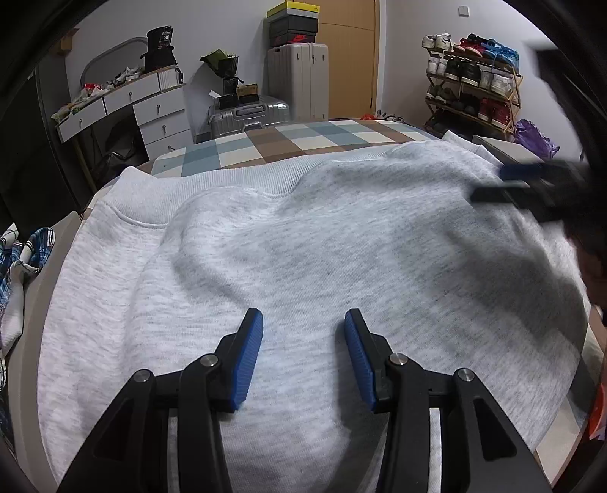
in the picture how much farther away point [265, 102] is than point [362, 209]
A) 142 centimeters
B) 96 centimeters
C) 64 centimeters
B

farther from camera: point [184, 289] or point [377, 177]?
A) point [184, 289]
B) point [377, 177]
B

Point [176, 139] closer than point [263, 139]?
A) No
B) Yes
A

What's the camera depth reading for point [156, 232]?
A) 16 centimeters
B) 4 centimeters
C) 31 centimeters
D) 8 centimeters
A

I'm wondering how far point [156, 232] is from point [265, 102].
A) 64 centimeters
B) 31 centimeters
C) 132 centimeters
C

